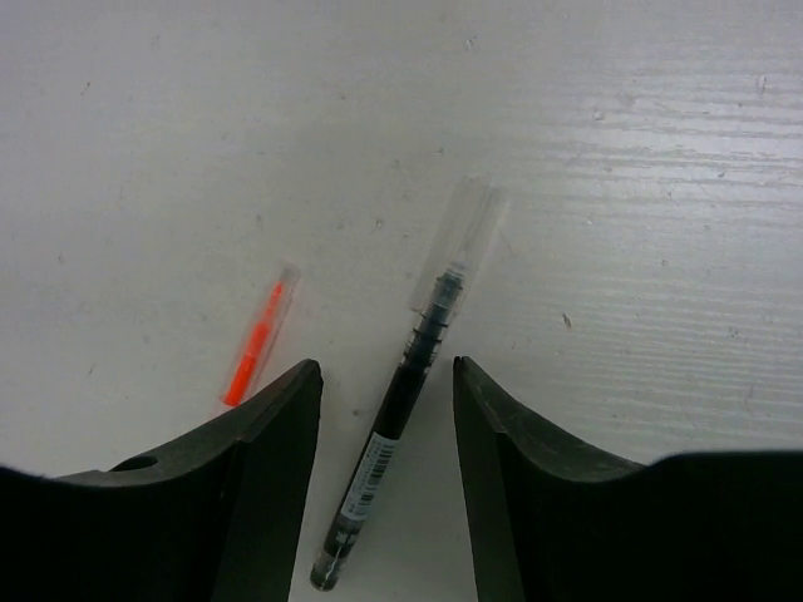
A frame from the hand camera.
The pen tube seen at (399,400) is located 14 mm from the end effector's fingertips.
